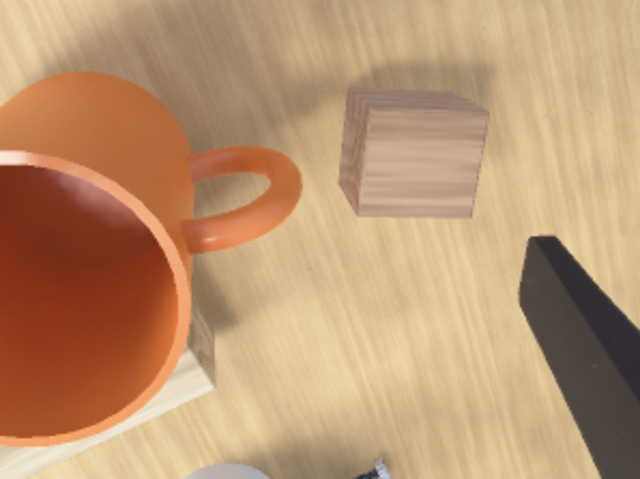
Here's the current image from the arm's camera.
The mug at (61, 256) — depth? 268 mm
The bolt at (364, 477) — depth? 336 mm
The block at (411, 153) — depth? 237 mm
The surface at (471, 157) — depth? 242 mm
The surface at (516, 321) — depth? 323 mm
